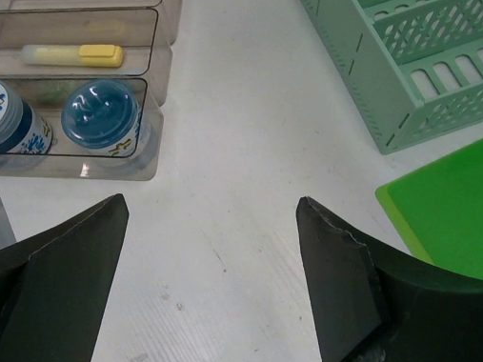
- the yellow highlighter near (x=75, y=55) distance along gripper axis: 266 mm.
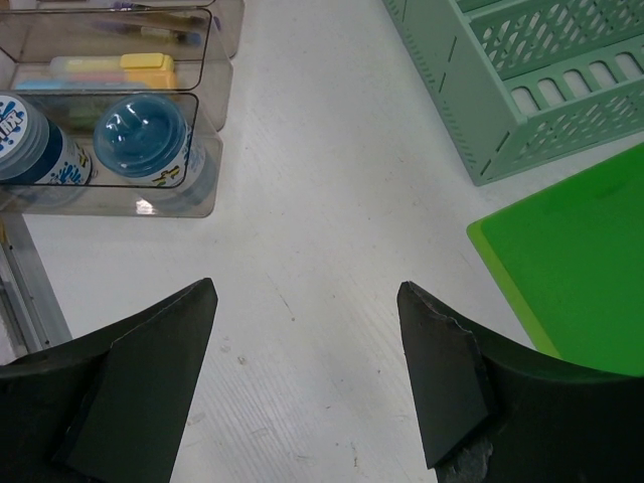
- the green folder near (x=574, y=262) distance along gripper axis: 96 mm.
